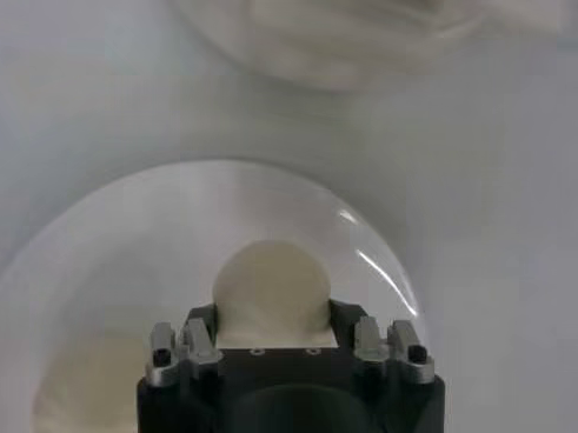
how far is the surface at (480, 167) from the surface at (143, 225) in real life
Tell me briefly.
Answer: That's roughly 28.3 cm.
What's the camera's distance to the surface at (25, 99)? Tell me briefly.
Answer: I'd say 24.0 cm.
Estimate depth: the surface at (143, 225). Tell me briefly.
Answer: I'd estimate 24.6 cm.
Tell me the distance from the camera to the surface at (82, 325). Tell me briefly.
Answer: Estimated at 23.9 cm.
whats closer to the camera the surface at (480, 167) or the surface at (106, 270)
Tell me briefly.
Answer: That's the surface at (106, 270).
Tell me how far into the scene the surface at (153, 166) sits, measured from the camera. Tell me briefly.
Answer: The surface at (153, 166) sits about 26.4 cm away.
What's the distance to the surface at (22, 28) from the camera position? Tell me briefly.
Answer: It's roughly 24.1 cm from the lens.
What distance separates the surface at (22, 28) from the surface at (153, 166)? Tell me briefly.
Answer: Roughly 12.2 cm in a straight line.
